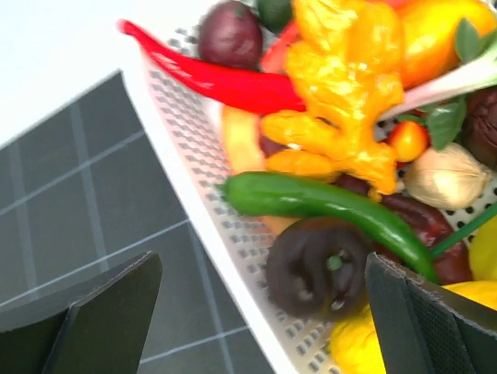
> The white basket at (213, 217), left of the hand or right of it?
left
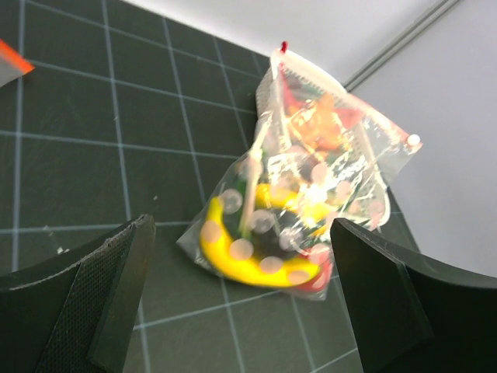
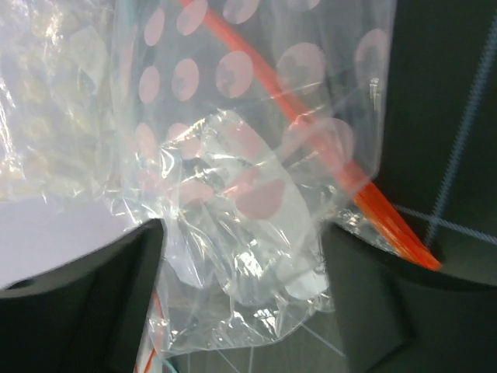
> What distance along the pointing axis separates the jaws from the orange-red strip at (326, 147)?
1.6 inches
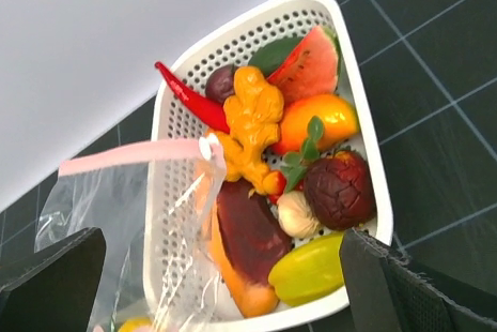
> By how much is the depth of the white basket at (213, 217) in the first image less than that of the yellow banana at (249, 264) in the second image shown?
4.4 inches
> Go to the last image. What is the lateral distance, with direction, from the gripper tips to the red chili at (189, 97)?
left by 1.8 inches
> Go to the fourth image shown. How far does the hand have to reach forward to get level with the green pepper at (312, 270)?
3.5 inches
